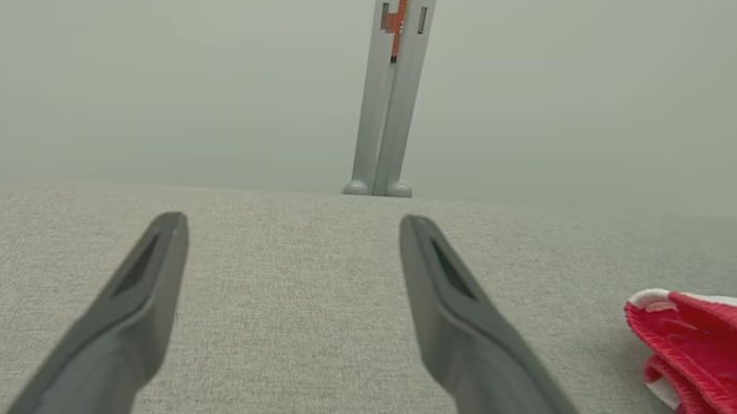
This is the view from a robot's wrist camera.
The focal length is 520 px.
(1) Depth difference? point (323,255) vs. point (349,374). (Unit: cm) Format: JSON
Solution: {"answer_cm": 9.3}
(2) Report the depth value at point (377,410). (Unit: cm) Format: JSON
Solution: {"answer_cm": 25.6}
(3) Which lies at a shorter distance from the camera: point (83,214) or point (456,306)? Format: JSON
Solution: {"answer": "point (456,306)"}
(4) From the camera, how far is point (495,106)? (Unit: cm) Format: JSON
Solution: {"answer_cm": 79.3}
